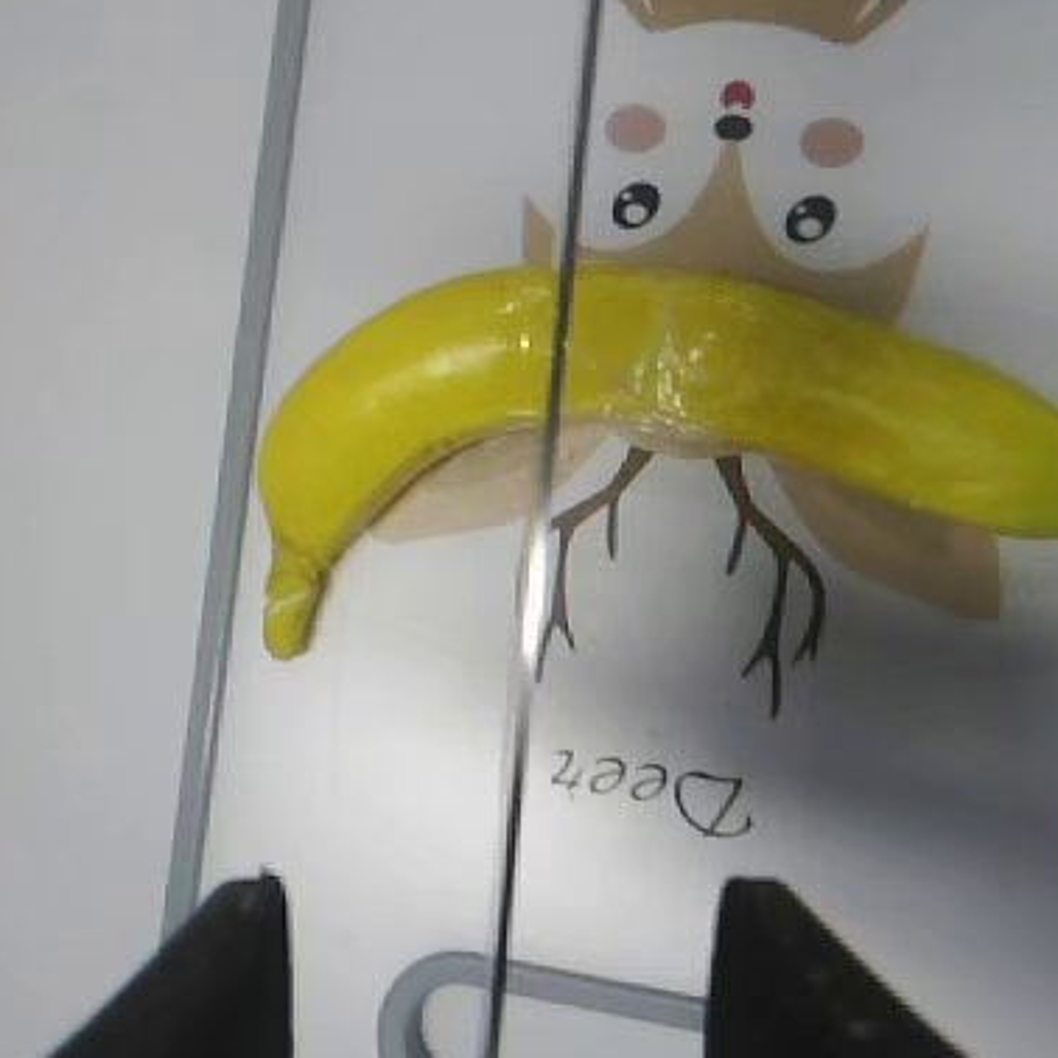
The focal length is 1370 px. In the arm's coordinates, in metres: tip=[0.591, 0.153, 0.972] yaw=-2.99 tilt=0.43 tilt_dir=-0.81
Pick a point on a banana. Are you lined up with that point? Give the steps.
Banana: pixel (726, 365)
Spot straight below the gripper: (697, 761)
Error right in the picture ≈ 0.008 m
Error up in the picture ≈ 0.082 m
Picture right, in the arm's axes = (cos(yaw), sin(yaw)) = (cos(-2.99), sin(-2.99)) = (-0.989, -0.151)
Picture up, in the arm's axes = (-sin(yaw), cos(yaw)) = (0.151, -0.989)
Move = error right · picture right + error up · picture up = 0.008 · (-0.989, -0.151) + 0.082 · (0.151, -0.989) = (0.004, -0.082) m
New position = tip + move = (0.591, 0.153) + (0.004, -0.082) = (0.595, 0.071) m
Distance to move = √(0.004² + (-0.082)²) = 0.082 m
Lined up (within 0.02 m)? 0.082 ≥ 0.02, so no
